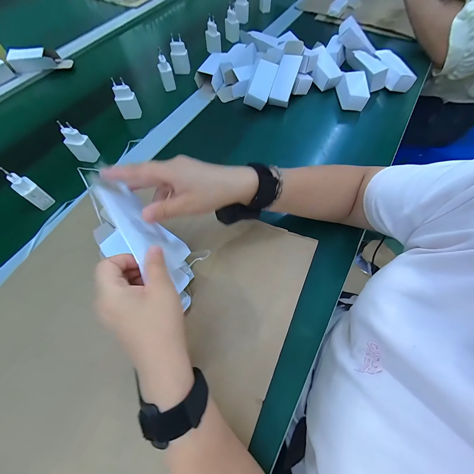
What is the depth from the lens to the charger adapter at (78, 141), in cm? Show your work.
Opposite edges: (58, 120), (94, 163)
Actual span parallel to the image plane ≈ 10.7 cm
Apparent span = sqrt((94 - 58)^2 + (163 - 120)^2) = 56 px
Focal length ≈ 230 px
Distance from the camera = focal length * actual span / apparent span = 230 * 10.7 / 56 = 43.9 cm
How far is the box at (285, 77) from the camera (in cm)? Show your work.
Opposite edges: (293, 54), (276, 106)
Actual span parallel to the image plane ≈ 11.4 cm
Apparent span = sqrt((293 - 276)^2 + (106 - 54)^2) = 55 px
Distance from the camera = focal length * actual span / apparent span = 230 * 11.4 / 55 = 47.7 cm
